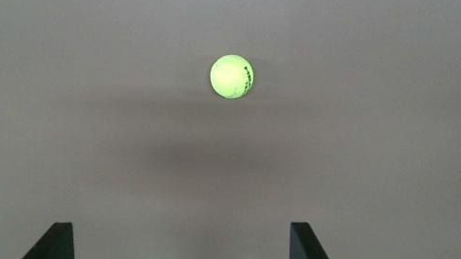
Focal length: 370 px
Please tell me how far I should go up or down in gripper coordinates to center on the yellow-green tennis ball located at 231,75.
up 4.9 centimetres

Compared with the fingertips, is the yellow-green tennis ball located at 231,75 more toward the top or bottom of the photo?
top

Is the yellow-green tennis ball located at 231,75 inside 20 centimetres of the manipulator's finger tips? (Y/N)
N

